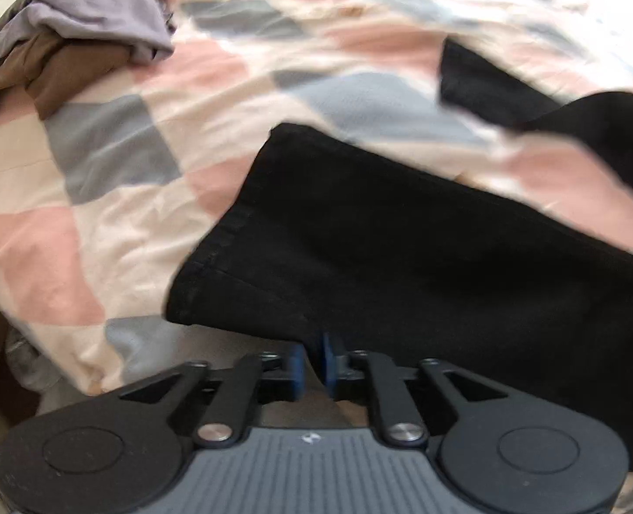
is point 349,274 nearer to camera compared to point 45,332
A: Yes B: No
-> A: Yes
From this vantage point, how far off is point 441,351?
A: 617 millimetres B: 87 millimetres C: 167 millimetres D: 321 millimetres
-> C: 167 millimetres
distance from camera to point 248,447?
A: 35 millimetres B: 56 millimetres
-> B: 56 millimetres
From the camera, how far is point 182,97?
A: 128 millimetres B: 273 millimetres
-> B: 273 millimetres
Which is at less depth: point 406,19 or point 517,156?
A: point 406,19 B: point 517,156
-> B: point 517,156
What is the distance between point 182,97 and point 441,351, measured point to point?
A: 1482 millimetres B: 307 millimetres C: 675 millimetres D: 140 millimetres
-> B: 307 millimetres
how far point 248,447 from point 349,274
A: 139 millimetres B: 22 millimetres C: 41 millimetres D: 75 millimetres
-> A: 139 millimetres
